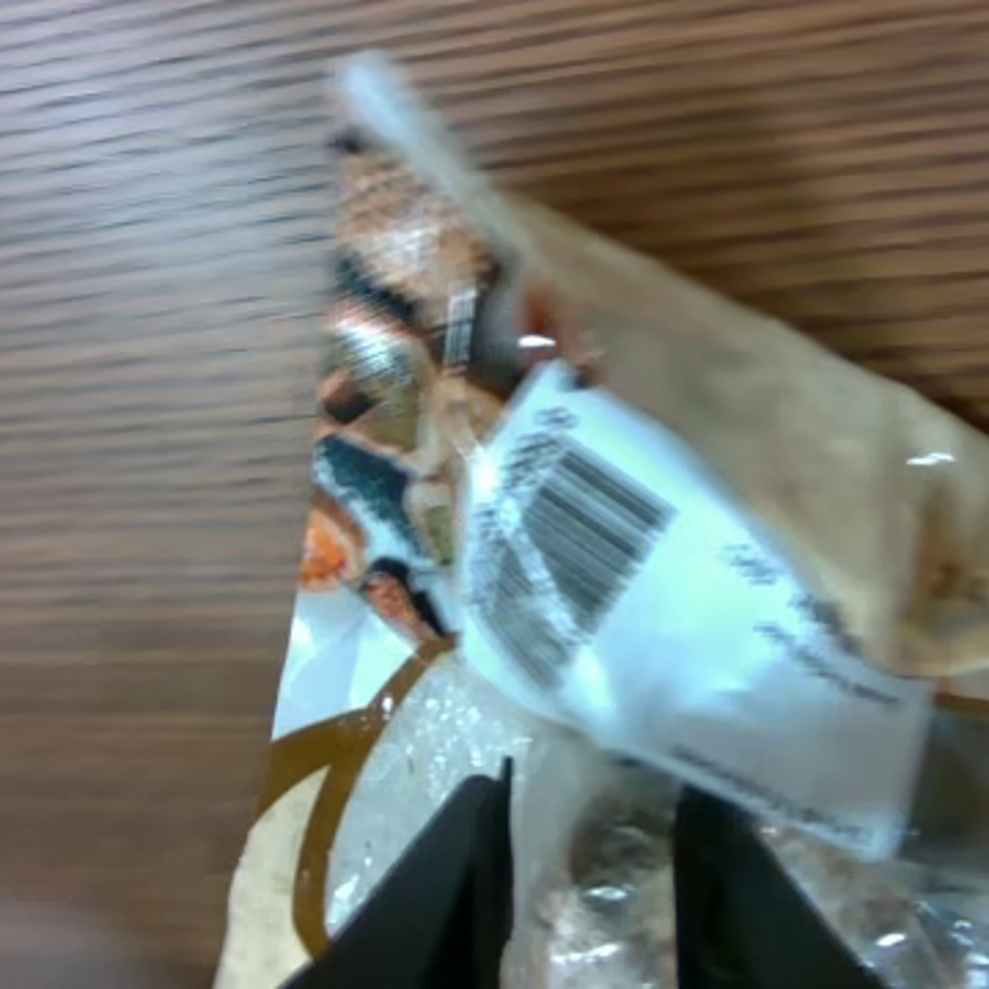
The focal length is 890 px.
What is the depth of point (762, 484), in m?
0.091
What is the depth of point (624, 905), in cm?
10.4
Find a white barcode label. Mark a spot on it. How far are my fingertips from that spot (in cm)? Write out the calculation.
Where the fingertips would meet: pixel (588, 818), depth ≈ 9.5 cm
White barcode label: pixel (649, 630), depth ≈ 9.1 cm
Ahead = object depth - fingertip depth = 9.1 - 9.5 = -0.4 cm
Right of the fingertips ≈ 0.6 cm
Down from the fingertips ≈ -2.1 cm
Distance = √(ahead² + right² + down²) = √((-0.4)² + 0.6² + (-2.1)²) = 2.2 cm
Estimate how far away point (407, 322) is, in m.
0.098
